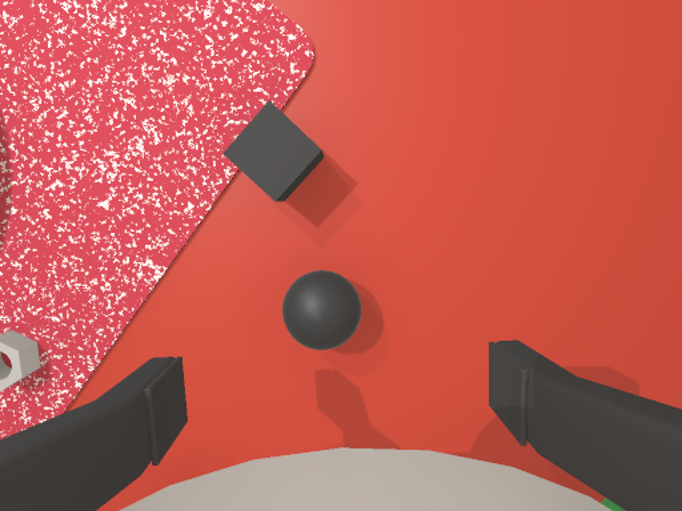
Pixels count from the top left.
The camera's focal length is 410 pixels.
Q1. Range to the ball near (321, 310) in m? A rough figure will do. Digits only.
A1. 0.19

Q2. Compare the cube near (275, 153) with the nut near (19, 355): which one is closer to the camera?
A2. cube

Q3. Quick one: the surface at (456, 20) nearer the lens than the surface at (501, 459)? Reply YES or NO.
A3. YES

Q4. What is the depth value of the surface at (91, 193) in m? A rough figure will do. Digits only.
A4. 0.22

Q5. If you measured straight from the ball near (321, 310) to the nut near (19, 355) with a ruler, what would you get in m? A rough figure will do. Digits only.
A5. 0.16

